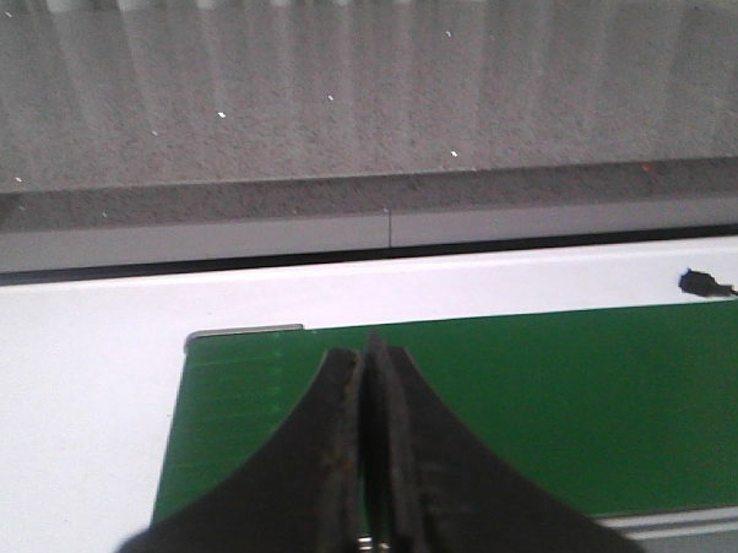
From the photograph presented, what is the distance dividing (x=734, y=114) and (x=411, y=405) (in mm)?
676

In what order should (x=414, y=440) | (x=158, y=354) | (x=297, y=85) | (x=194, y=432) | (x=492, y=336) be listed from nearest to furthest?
1. (x=414, y=440)
2. (x=194, y=432)
3. (x=492, y=336)
4. (x=158, y=354)
5. (x=297, y=85)

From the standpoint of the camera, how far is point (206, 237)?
0.566 meters

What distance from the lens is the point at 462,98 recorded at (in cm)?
67.7

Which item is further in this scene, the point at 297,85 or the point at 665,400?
the point at 297,85

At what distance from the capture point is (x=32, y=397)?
0.457 m

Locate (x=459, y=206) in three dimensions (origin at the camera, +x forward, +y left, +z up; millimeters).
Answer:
(570, -86, 67)

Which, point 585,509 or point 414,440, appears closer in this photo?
point 414,440

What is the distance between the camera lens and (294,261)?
595 millimetres

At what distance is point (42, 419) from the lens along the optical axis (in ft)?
1.446

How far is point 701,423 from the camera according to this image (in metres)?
0.346

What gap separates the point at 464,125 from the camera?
24.30 inches

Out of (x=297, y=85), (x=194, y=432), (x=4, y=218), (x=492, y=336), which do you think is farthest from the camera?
(x=297, y=85)

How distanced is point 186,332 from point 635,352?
1.139 feet

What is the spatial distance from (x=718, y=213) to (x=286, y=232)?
1.426 ft

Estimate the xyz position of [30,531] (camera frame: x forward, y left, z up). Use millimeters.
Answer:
(373, 206, -154)

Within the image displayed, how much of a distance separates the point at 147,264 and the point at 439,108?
347 millimetres

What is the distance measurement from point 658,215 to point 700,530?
14.55 inches

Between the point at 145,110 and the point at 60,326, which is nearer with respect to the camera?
the point at 60,326

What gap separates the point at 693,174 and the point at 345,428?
591 mm

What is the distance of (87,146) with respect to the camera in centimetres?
58.5

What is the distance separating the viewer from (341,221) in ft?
1.873

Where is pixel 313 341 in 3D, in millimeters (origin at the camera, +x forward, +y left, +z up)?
(403, 37, -43)
